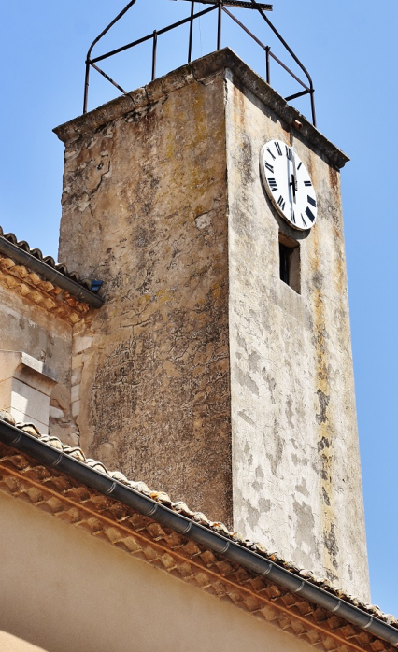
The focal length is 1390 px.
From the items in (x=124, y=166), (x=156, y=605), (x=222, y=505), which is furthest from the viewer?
(x=124, y=166)

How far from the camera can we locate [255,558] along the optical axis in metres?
8.65

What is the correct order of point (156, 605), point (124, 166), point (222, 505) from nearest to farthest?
point (156, 605) → point (222, 505) → point (124, 166)

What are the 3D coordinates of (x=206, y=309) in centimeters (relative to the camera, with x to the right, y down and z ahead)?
(7, -16, 1336)

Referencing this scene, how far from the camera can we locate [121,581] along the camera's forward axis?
829 centimetres

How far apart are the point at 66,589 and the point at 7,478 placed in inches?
29.7

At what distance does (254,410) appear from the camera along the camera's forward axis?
1304 cm

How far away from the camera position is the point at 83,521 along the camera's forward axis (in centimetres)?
809

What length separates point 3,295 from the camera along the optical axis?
517 inches

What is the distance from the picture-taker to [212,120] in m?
14.3

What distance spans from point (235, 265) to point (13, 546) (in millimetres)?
6258

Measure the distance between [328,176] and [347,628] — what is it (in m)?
7.58

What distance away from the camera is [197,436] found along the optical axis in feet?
41.9

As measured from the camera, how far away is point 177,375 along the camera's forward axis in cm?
1323

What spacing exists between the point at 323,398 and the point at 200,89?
3.49 metres

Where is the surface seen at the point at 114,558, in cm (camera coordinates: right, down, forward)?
(-50, 138, 830)

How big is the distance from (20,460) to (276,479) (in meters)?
5.73

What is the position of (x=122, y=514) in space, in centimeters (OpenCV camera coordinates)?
(-44, 109, 810)

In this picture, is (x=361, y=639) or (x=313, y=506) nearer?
(x=361, y=639)

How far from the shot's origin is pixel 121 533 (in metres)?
8.26

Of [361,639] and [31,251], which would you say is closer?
[361,639]

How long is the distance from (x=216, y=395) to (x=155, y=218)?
2.34m

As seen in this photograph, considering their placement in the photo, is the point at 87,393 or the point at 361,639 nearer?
the point at 361,639
